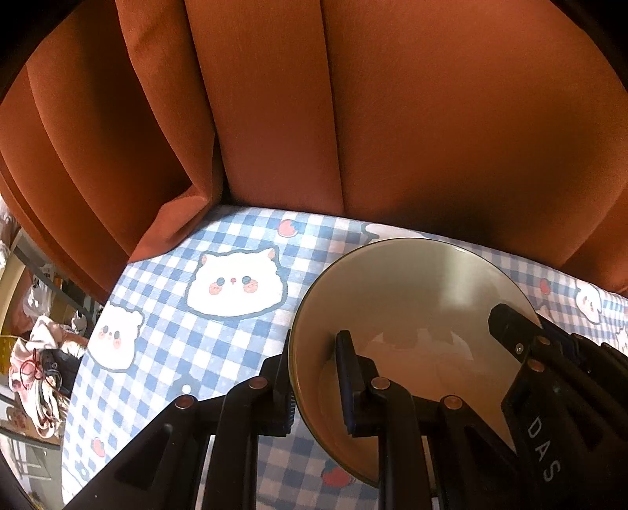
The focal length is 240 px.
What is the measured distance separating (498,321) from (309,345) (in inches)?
4.08

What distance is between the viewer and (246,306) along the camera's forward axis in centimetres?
21.1

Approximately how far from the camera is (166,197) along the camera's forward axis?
1.008 ft

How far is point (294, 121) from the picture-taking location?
6.33 inches

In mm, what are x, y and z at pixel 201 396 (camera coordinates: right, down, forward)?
(-96, 101, 166)

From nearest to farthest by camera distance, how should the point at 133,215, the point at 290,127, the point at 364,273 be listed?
the point at 364,273 < the point at 290,127 < the point at 133,215

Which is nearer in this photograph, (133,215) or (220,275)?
(220,275)

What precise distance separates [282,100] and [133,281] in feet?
0.830

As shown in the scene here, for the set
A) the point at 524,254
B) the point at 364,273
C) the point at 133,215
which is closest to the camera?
the point at 364,273

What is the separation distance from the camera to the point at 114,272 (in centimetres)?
33.8

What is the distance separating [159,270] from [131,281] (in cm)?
4.5

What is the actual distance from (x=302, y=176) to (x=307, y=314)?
161mm

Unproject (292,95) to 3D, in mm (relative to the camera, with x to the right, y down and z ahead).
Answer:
(-18, -129, 139)

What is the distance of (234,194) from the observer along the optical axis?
0.864 feet

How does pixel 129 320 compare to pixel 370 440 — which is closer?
pixel 370 440

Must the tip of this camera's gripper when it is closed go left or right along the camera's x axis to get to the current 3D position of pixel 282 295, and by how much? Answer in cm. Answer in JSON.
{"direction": "left", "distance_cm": 3.0}

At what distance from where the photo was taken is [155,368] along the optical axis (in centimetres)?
17.7

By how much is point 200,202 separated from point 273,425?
0.660 feet

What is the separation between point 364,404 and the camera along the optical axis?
2.80 inches

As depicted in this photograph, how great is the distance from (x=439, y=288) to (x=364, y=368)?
0.259ft

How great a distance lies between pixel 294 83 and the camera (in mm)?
129

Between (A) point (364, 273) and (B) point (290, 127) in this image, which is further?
(B) point (290, 127)

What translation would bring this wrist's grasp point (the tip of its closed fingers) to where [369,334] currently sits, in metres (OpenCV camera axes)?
(0.031, 0.001, 0.008)

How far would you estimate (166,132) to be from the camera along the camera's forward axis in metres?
0.138

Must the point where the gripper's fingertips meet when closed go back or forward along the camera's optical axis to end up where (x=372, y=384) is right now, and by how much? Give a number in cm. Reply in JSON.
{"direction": "back", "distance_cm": 5.4}

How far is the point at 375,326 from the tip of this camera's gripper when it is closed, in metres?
0.036

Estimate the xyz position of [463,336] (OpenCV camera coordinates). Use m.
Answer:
(0.094, 0.040, 0.130)
